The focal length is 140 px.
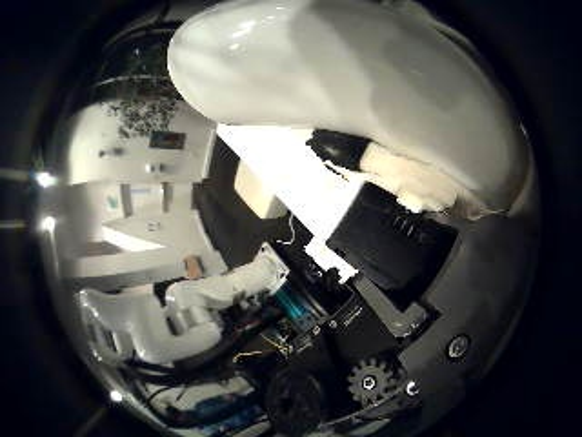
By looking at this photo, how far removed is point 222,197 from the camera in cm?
201.6

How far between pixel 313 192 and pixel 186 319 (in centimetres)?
45.0

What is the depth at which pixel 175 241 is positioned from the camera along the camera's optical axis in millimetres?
2194

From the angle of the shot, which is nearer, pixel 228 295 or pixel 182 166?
pixel 228 295

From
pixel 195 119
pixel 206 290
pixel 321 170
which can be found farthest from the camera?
pixel 195 119

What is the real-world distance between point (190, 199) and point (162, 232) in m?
1.06

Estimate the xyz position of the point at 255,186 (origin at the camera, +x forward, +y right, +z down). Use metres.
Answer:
(0.986, -0.244, -0.205)

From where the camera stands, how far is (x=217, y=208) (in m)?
2.17

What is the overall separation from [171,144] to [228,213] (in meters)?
1.84

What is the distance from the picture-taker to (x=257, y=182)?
0.97 m

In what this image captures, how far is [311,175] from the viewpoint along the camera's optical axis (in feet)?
1.33

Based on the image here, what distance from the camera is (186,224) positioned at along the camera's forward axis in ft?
8.32

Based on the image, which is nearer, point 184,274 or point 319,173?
point 319,173

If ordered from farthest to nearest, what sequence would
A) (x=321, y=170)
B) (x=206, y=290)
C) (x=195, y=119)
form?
1. (x=195, y=119)
2. (x=321, y=170)
3. (x=206, y=290)

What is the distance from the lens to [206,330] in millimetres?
198

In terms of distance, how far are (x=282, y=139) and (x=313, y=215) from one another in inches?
11.85

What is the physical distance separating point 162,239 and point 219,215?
1409mm

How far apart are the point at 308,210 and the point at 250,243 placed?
131.4cm

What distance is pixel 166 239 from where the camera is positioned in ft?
7.00

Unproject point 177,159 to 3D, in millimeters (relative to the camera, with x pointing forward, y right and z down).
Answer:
(2137, -2196, -1092)

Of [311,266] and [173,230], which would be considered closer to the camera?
[311,266]

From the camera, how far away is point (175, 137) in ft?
6.14

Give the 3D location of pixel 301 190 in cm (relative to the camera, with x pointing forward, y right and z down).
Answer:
(43.7, 3.8, -7.8)
